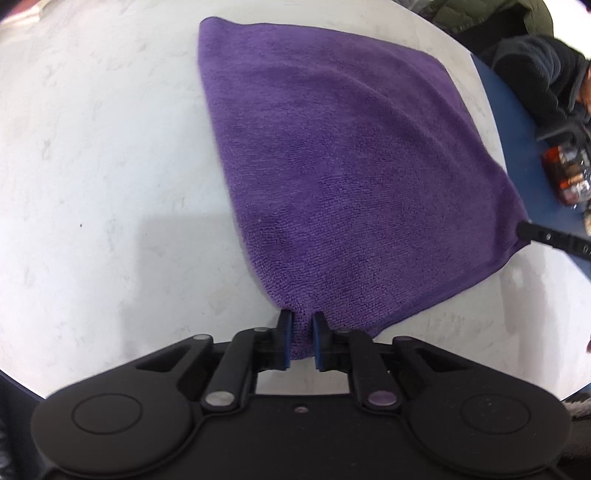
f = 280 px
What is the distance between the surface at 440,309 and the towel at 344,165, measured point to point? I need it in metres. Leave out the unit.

0.148

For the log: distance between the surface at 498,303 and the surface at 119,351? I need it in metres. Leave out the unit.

0.356

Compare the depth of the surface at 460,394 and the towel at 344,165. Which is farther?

towel at 344,165

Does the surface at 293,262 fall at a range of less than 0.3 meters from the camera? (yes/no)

yes

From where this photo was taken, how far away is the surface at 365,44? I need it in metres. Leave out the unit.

0.255

